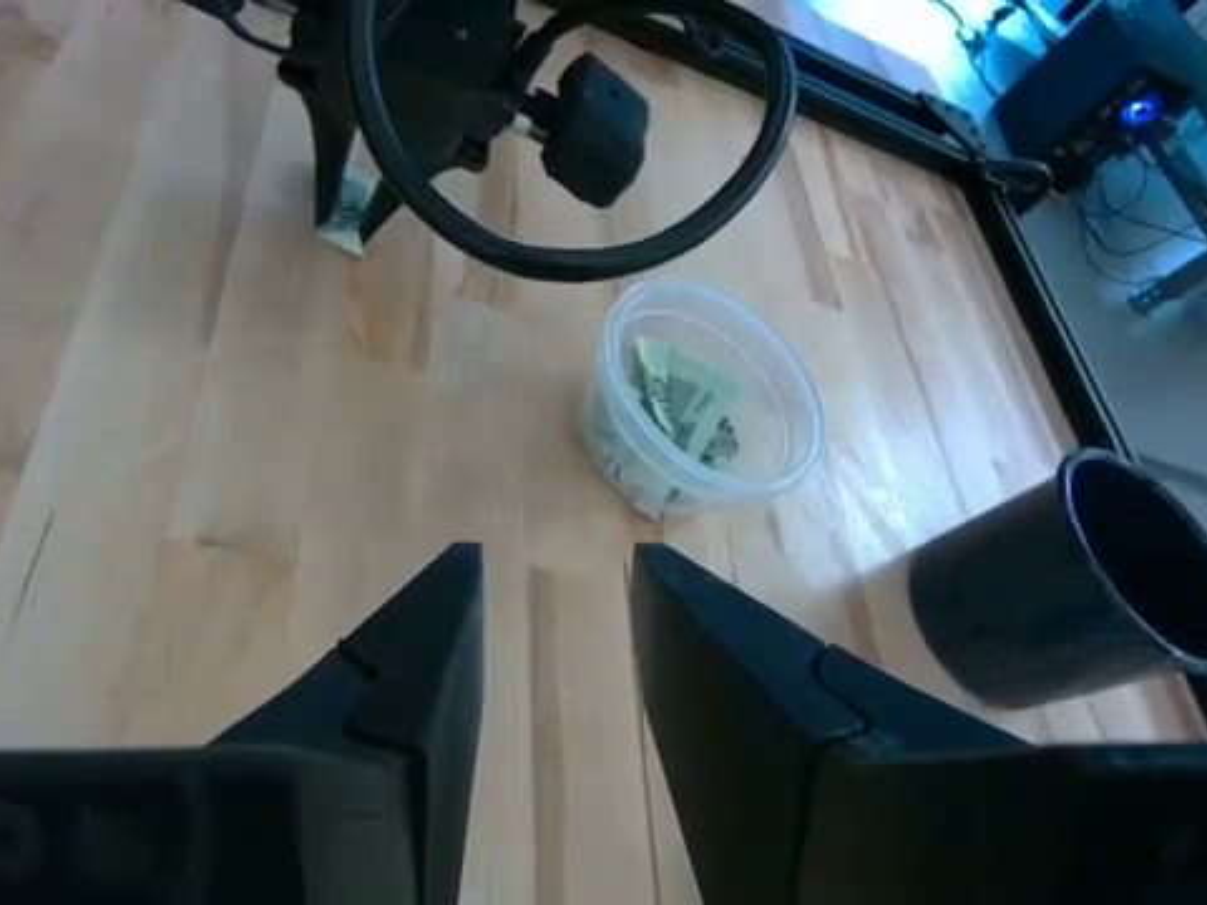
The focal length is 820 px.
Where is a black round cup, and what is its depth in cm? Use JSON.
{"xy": [1082, 592], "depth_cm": 31.9}
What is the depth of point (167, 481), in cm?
27.6
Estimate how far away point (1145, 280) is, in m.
2.971
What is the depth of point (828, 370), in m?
0.461
